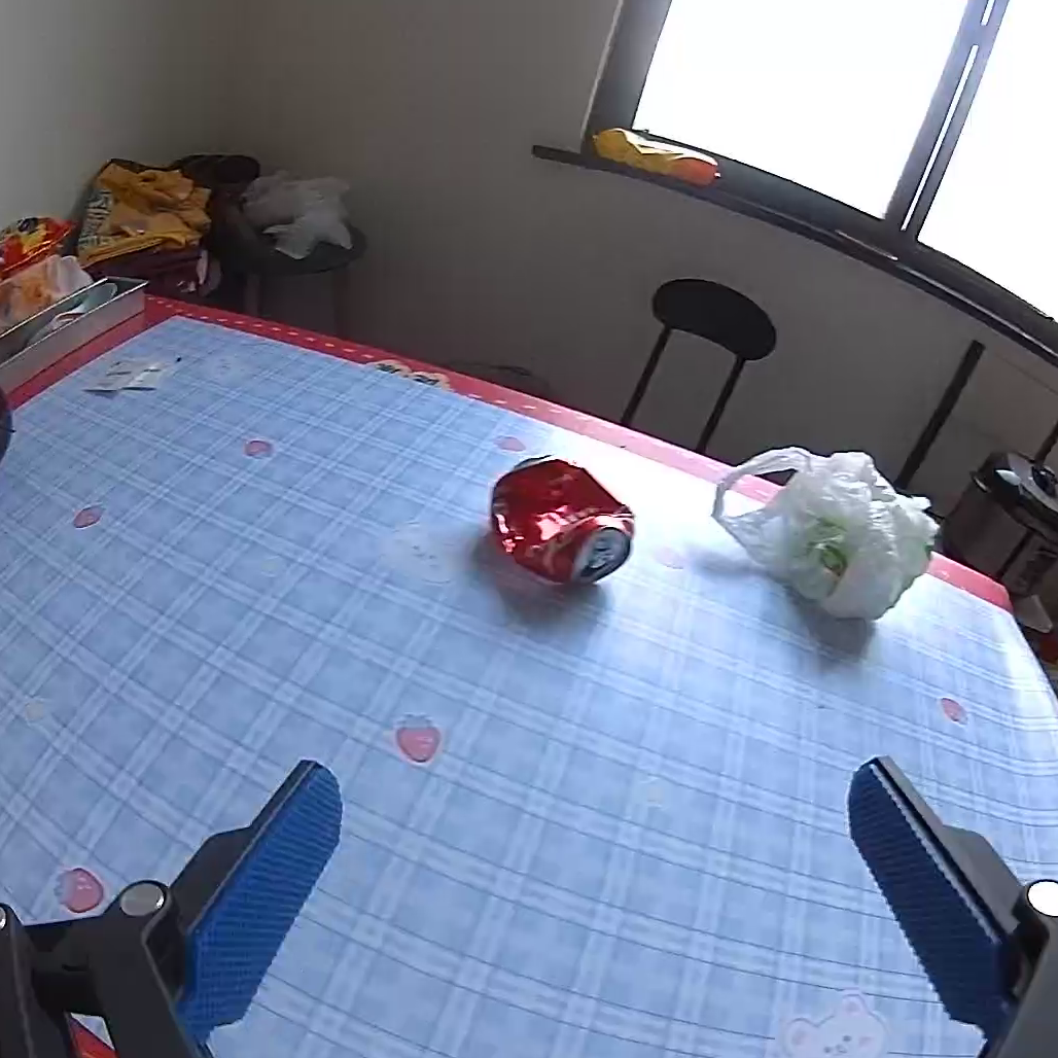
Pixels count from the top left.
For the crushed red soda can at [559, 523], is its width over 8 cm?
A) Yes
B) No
A) Yes
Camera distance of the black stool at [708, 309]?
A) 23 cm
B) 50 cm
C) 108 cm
C) 108 cm
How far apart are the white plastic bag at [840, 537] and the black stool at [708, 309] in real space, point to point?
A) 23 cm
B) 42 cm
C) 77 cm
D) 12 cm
C) 77 cm
